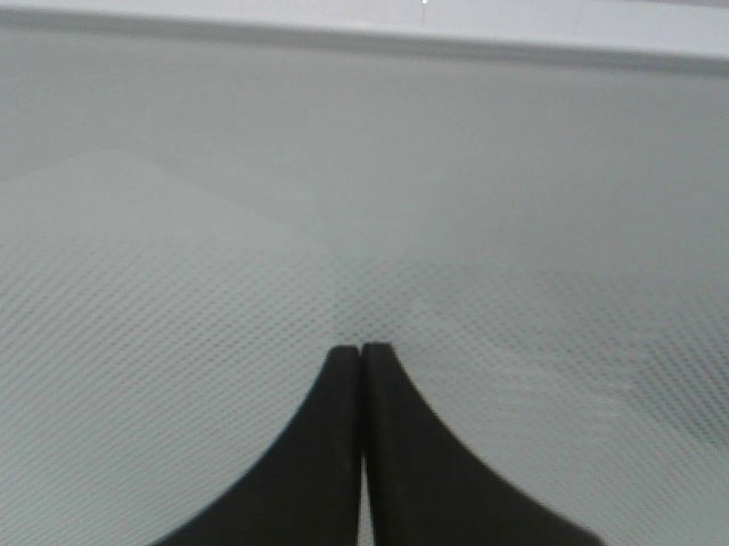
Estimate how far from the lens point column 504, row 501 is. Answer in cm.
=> 7cm
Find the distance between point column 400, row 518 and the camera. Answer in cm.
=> 6cm
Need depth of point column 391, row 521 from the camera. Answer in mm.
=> 62mm
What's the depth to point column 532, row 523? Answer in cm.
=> 6cm
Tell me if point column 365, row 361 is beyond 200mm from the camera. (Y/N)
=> N
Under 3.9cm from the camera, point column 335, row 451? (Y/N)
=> N
